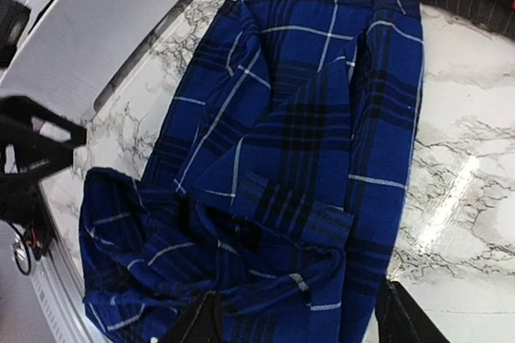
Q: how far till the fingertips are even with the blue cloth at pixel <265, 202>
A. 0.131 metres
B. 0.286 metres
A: A.
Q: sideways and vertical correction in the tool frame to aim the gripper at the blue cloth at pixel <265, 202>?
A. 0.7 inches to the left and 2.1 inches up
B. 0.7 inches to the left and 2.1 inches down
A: B.
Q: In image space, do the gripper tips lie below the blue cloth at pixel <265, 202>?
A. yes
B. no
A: A.
